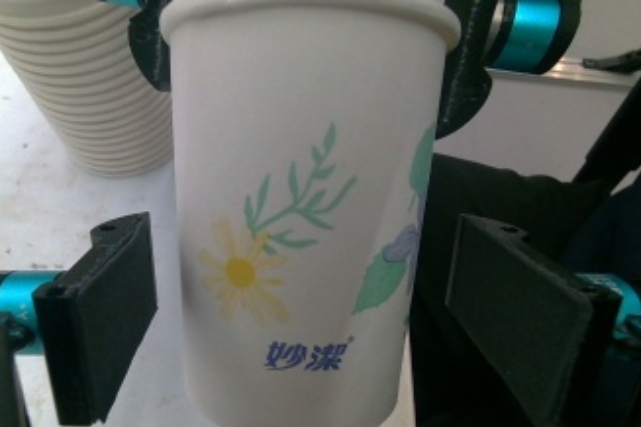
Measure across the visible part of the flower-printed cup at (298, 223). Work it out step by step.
Real span ≈ 4.7 cm
Endpoints: (179, 223), (422, 223)
Span in pixels = 422 - 179 = 243 px
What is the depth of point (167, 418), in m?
0.175
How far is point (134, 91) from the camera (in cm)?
19.1
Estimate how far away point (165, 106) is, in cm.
21.3
